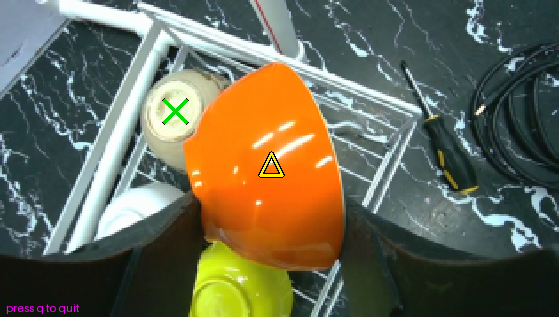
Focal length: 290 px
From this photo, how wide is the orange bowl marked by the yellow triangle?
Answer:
62 mm
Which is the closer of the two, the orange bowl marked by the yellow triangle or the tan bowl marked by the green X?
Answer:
the orange bowl
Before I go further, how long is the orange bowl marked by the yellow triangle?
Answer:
90 mm
